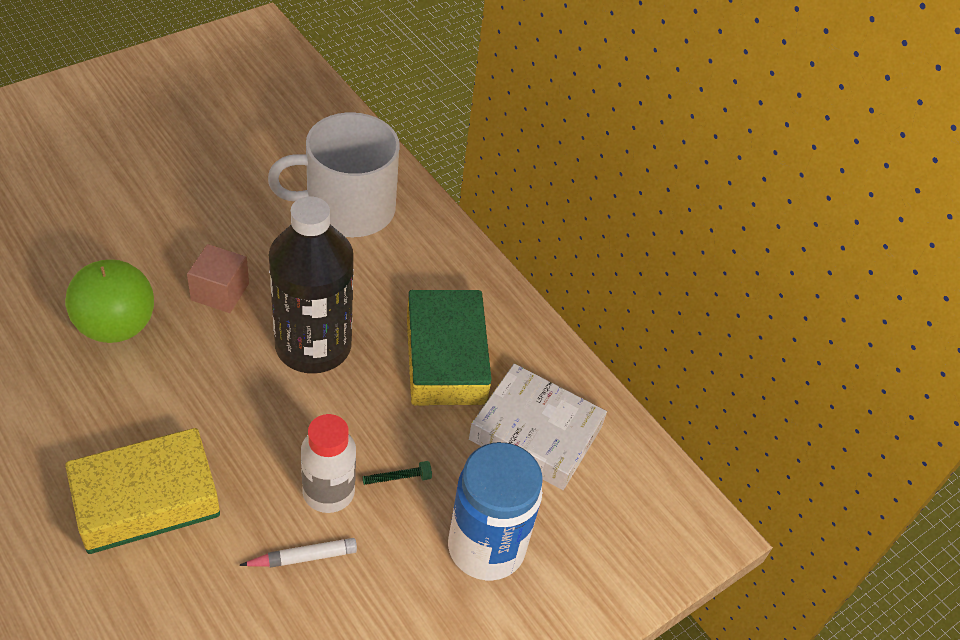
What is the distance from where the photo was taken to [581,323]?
1659 millimetres

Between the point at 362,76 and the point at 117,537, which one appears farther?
the point at 362,76

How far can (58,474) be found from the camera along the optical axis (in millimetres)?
877

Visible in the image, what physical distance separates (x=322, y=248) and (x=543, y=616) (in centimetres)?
33.1

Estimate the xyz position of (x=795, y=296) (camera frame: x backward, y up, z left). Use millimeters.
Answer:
(-1248, 26, -356)

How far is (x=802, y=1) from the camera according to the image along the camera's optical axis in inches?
42.08

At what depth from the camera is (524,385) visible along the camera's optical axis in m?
0.95

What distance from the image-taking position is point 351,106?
1.19m

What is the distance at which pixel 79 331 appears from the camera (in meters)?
0.94

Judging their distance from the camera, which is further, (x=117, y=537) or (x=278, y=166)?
(x=278, y=166)

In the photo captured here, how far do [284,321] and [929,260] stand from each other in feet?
2.03

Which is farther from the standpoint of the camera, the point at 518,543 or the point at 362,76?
the point at 362,76

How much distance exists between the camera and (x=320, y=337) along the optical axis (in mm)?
925

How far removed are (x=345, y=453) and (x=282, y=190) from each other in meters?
0.33

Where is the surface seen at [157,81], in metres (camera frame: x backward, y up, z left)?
(-1.179, 0.254, 0.344)

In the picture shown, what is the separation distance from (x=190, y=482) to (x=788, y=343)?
2.421 ft

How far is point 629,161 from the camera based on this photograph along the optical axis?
139.9cm

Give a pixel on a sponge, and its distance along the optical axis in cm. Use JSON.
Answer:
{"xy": [142, 490], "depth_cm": 83.8}

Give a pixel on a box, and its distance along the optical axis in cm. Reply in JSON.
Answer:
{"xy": [539, 423], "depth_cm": 92.3}
